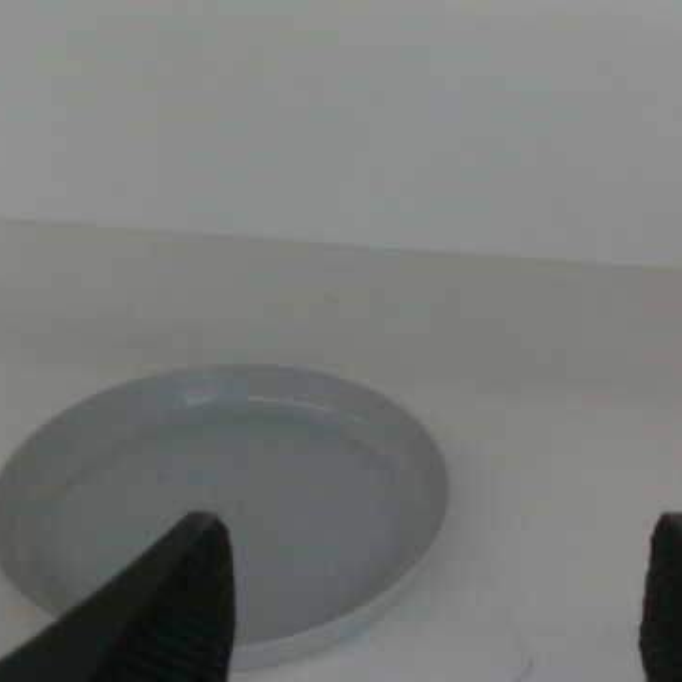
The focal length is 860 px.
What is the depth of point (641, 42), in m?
0.581
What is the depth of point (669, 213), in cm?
63.5
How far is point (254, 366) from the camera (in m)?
0.450
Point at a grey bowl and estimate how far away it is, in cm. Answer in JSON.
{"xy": [262, 444], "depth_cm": 42.2}
